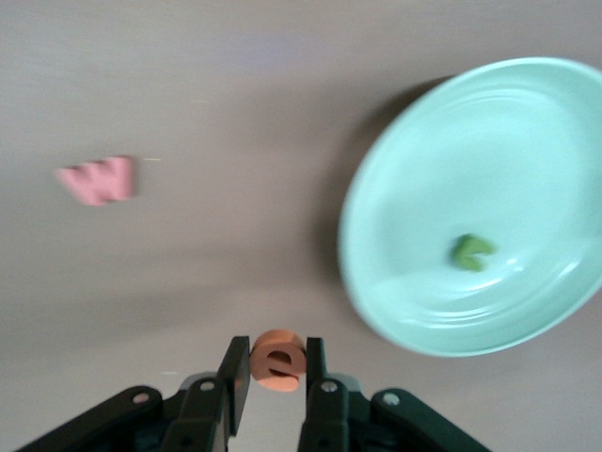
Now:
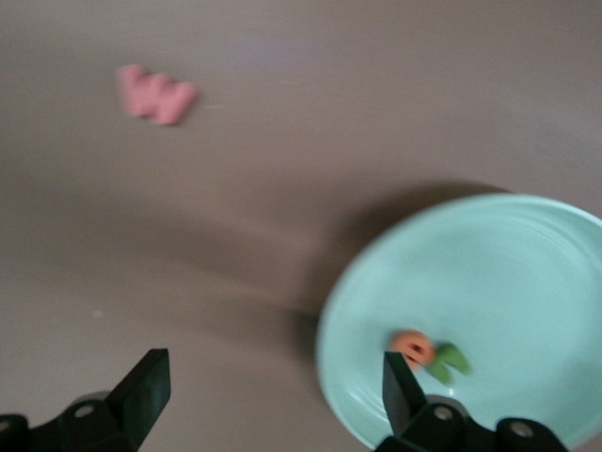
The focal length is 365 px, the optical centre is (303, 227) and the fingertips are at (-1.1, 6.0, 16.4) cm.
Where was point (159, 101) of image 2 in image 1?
[106, 185]
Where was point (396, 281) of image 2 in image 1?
[394, 199]
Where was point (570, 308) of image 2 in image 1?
[558, 145]
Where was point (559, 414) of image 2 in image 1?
[597, 238]
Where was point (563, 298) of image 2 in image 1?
[548, 141]
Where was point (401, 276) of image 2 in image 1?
[396, 193]
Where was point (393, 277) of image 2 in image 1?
[390, 196]
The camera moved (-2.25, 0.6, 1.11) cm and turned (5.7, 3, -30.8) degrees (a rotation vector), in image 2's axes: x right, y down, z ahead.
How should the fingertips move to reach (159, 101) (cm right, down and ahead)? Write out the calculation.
In image 1: (106, 185)
Lens distortion: small
Corrected for the turn = (106, 185) rotated by (-5.7, -3, 30.8) degrees = (127, 119)
Shift in x = 127 - 159 = -32 px
Pixels from centre = 127 - 303 = -176 px
Depth = (focal length * move right - pixels from centre * move ahead) / shift = (365 * (-2.25) - (-176) * 1.11) / (-32) = (-821.25 - (-195.36)) / (-32) = -625.89 / (-32) = 19.6 cm
Right of the camera = (x - centre x) * depth / focal length = (159 - 303) * 19.6 / 365 = -7.7 cm
Down from the camera = (y - centre y) * depth / focal length = (101 - 227) * 19.6 / 365 = -6.8 cm
Offset = (right, down, depth) - fingertips = (-7.7, -6.8, 19.6) - (-1.1, 6.0, 16.4) = (-6.6, -12.8, 3.2) cm
If I closed now, would that point be between the fingertips? no
